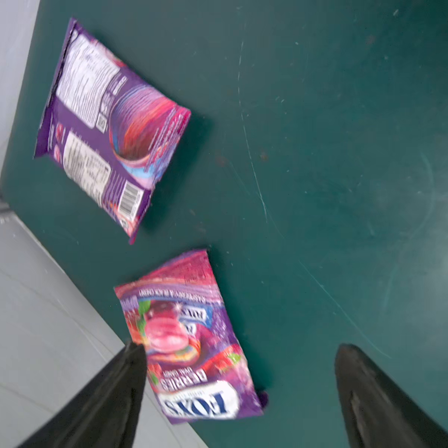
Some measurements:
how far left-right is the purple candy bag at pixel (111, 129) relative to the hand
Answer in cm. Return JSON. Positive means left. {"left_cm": 11}
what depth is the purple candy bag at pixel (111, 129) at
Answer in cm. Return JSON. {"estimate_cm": 22}
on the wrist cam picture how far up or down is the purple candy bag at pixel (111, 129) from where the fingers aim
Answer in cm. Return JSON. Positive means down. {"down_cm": -5}
